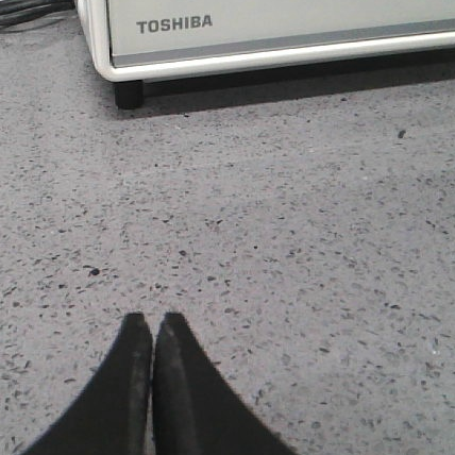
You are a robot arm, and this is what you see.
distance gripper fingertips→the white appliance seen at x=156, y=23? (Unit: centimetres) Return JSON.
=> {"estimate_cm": 21}
